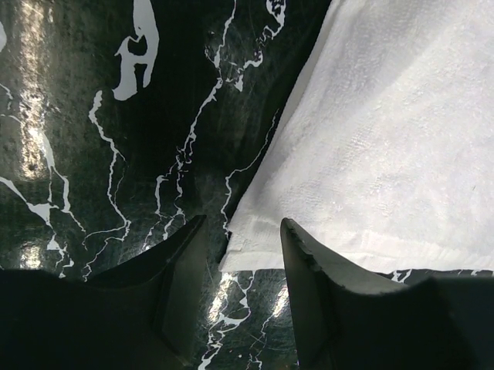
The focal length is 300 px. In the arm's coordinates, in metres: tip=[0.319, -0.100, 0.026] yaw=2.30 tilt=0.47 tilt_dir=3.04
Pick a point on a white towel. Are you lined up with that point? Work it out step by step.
White towel: at (378, 162)
Where the gripper would land: (233, 207)
Error right in the image ≈ 0.088 m
Error up in the image ≈ 0.016 m
Image right, in the arm's axes = (cos(yaw), sin(yaw)) = (cos(2.30), sin(2.30)) = (-0.666, 0.746)
Image up, in the arm's axes = (-sin(yaw), cos(yaw)) = (-0.746, -0.666)
Move = error right × image right + error up × image up = 0.088 × (-0.666, 0.746) + 0.016 × (-0.746, -0.666) = (-0.071, 0.055) m
New position = tip + move = (0.319, -0.100) + (-0.071, 0.055) = (0.248, -0.045) m
Distance to move = √((-0.071)² + 0.055²) = 0.090 m
Lined up (within 0.02 m)? 0.090 ≥ 0.02, so no
